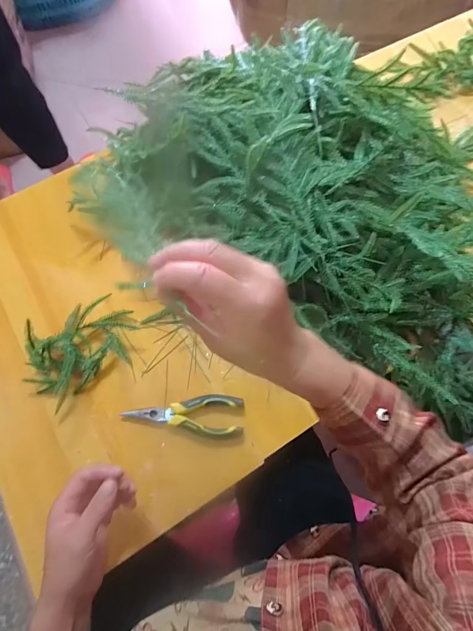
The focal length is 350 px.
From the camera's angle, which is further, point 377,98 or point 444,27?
point 444,27

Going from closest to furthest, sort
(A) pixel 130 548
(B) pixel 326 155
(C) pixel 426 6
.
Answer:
(A) pixel 130 548 → (B) pixel 326 155 → (C) pixel 426 6

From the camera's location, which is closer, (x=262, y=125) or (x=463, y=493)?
(x=463, y=493)

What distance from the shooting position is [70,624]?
0.313 m

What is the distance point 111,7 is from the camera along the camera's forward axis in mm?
1807

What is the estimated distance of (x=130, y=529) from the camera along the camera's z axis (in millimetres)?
420

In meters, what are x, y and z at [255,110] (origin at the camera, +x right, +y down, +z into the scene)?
(0.025, -0.277, 0.474)

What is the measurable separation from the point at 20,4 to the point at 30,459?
6.343ft

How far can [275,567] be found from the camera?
1.063 feet

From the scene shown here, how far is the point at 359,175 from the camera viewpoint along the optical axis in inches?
17.26

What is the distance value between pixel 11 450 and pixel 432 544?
0.477 m

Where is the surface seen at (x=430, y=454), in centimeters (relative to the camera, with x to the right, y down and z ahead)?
(16.0, 11.4, 28.9)

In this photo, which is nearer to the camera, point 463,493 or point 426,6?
point 463,493

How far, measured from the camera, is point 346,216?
435 mm

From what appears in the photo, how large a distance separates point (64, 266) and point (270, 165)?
1.133ft

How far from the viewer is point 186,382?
487 mm

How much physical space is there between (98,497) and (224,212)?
371 mm

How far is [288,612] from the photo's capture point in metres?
0.267

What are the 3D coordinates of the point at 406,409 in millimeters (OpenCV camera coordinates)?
(143, 79, 293)

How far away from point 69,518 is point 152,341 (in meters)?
0.237

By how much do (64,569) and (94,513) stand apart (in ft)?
0.154

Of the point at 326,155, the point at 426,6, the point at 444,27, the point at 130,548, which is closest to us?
the point at 130,548

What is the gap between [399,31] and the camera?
1030 millimetres
